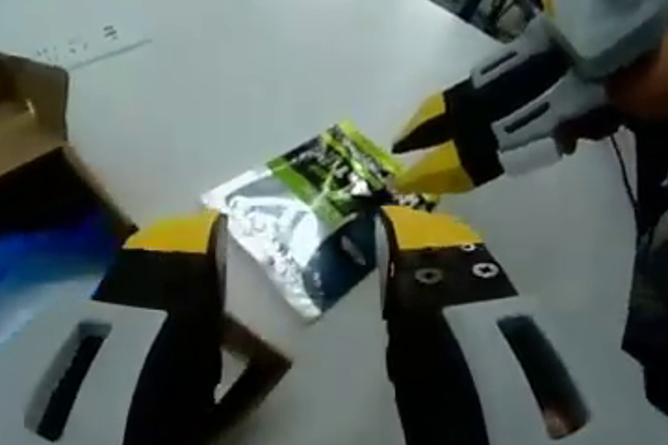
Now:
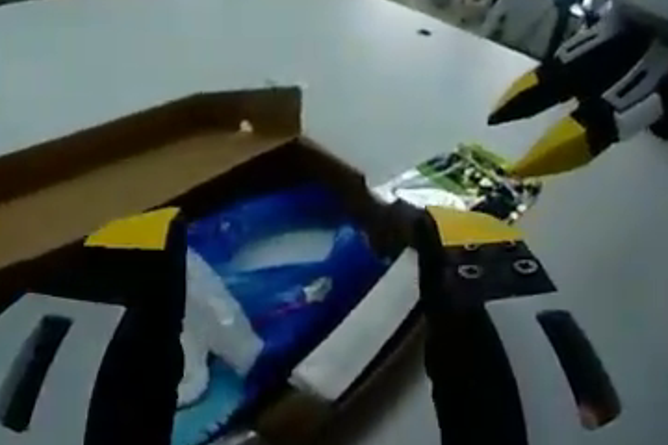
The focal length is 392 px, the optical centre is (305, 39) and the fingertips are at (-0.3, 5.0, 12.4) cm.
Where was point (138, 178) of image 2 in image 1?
out of view
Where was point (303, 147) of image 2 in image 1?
[66, 161]
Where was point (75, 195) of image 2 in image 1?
out of view
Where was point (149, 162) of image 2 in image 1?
out of view
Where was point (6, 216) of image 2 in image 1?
out of view
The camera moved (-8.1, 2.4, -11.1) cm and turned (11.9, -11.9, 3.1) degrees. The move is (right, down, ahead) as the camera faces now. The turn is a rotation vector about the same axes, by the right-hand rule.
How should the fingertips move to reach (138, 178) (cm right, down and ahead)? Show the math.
Same point in image 1: out of view, so can't triangulate
Estimated depth ~ 26.9 cm
Right of the camera ~ -12.9 cm
Down from the camera ~ 10.8 cm
From the fingertips = (right, down, depth) - fingertips = (-12.9, 10.8, 26.9) - (-0.3, 5.0, 12.4) = (-12.6, 5.8, 14.5) cm
Would closing now pinch that exact spot? no
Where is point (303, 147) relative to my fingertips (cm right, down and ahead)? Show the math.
Same point in image 1: (66, 161)
Lens distortion: too large to triangulate
Estimated depth ~ 28.0 cm
Right of the camera ~ -0.2 cm
Down from the camera ~ 7.9 cm
From the fingertips = (right, down, depth) - fingertips = (-0.2, 7.9, 28.0) - (-0.3, 5.0, 12.4) = (0.1, 2.9, 15.6) cm
Would closing now pinch that exact spot? no
